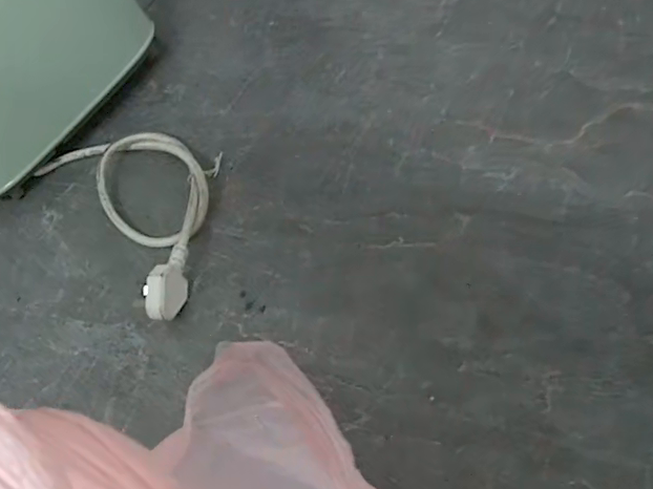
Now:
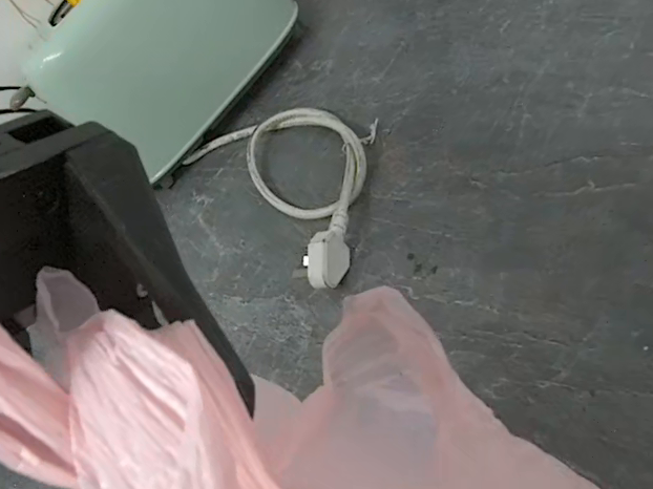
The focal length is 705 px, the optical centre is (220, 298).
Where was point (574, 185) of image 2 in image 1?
[387, 238]
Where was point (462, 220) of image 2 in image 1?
[290, 263]
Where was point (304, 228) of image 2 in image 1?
[148, 255]
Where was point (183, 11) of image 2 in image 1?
[34, 24]
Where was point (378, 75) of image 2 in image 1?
[226, 107]
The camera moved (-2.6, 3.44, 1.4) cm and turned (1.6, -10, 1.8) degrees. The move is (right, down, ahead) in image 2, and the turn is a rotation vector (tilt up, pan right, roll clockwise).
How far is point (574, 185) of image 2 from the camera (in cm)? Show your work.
Match in image 1: (387, 238)
Lens distortion: small, but non-square pixels can throw off triangulation
Depth ≈ 41.9 cm
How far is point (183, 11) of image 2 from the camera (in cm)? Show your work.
Match in image 1: (34, 24)
Lens distortion: small, but non-square pixels can throw off triangulation
Depth ≈ 60.7 cm
